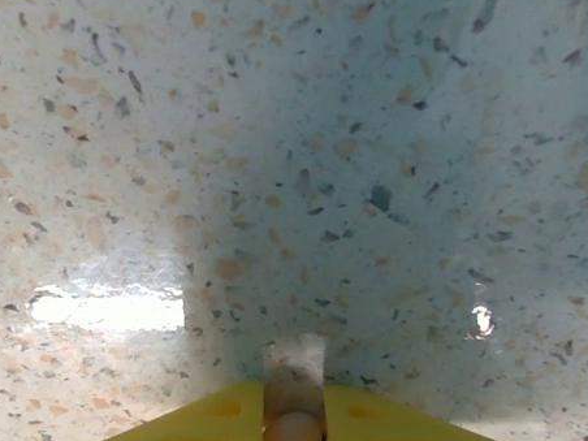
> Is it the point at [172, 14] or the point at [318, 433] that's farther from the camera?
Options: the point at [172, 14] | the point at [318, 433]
the point at [318, 433]
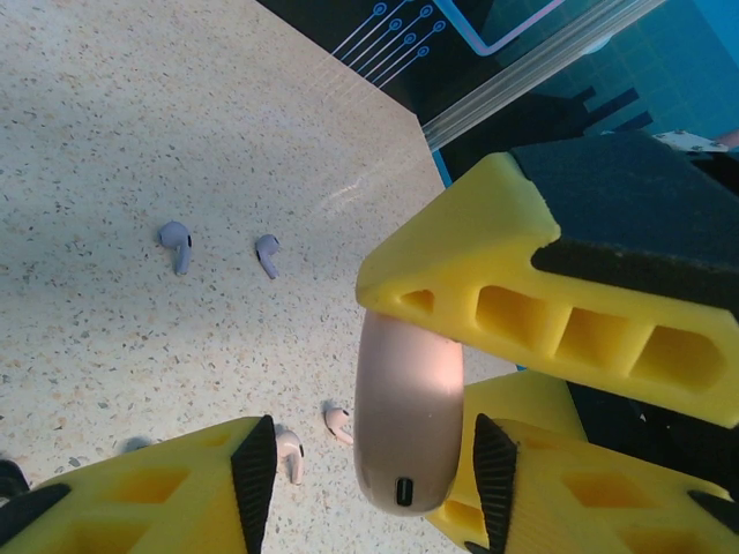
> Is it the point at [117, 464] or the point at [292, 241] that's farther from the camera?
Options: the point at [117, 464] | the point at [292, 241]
the point at [292, 241]
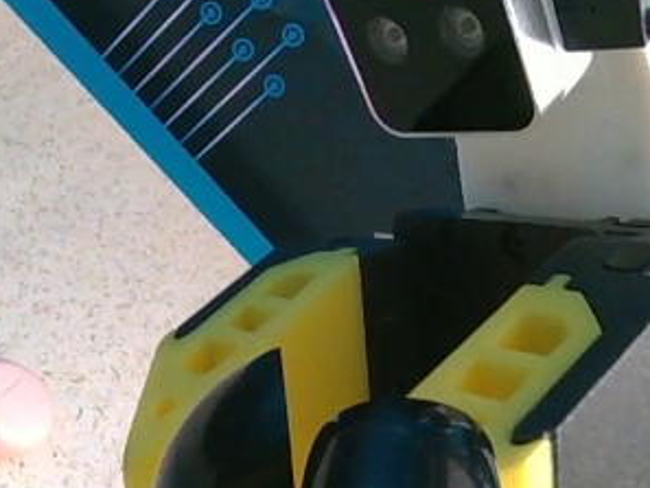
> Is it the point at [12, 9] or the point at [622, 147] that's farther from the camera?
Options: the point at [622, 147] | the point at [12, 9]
the point at [12, 9]
